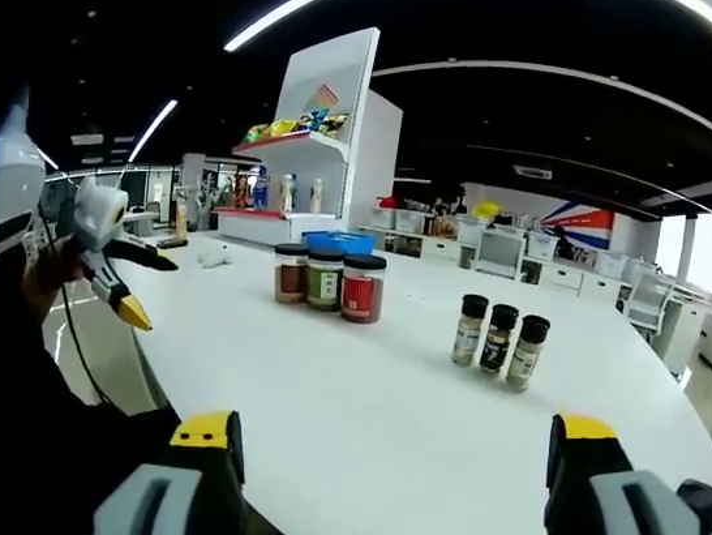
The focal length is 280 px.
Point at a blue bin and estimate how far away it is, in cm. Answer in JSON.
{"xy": [350, 242], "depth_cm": 109.7}
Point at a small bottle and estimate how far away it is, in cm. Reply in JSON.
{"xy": [475, 304], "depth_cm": 39.3}
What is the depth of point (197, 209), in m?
4.246
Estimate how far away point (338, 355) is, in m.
0.404
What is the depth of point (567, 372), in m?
0.406
